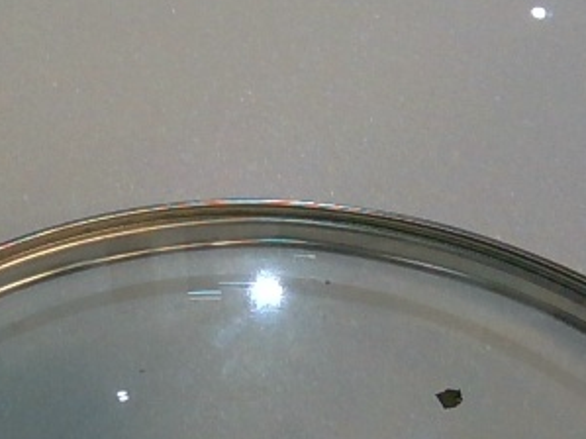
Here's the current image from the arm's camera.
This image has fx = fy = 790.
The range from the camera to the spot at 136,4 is 24.8 centimetres.
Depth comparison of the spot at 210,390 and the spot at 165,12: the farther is the spot at 165,12.
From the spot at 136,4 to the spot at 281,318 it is 12.5 centimetres.
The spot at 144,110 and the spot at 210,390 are 8.9 centimetres apart.
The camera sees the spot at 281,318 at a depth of 17.2 centimetres.
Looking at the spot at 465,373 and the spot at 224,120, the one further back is the spot at 224,120.
